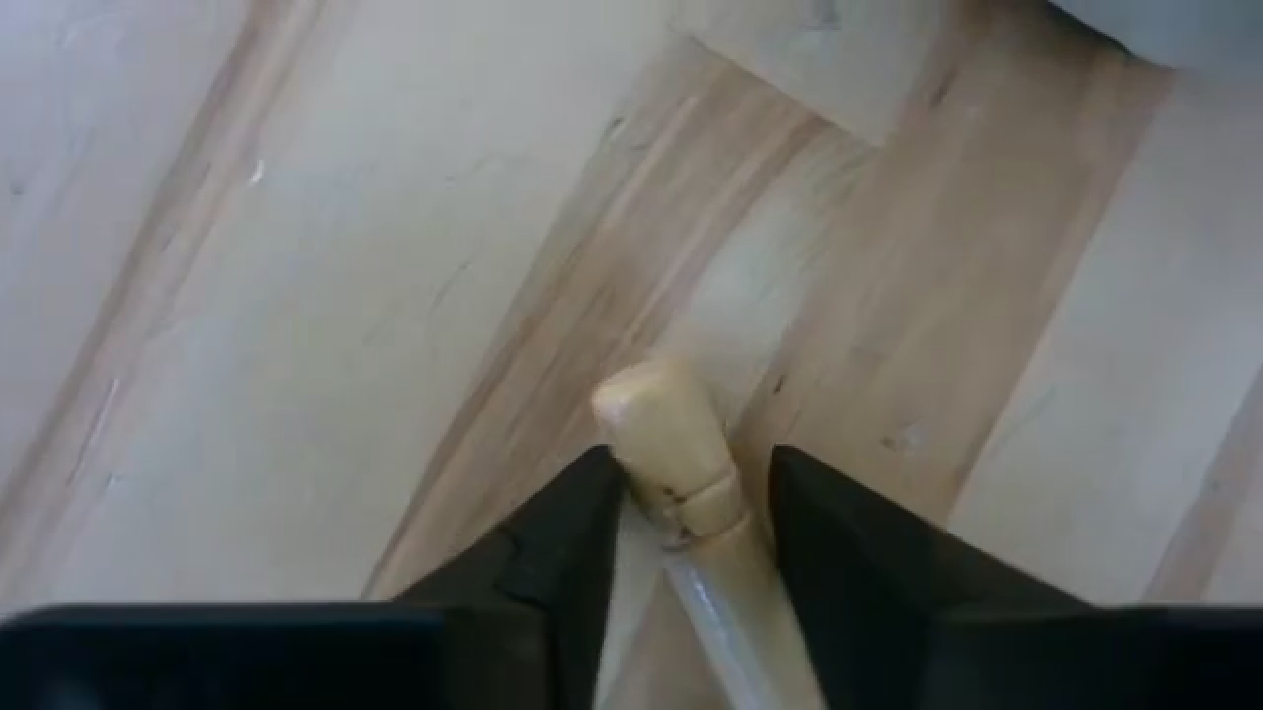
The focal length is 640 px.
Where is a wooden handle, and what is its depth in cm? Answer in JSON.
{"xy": [652, 405], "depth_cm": 8.8}
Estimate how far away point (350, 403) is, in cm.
8.6
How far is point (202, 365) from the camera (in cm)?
8.4
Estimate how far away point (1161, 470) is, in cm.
9.5
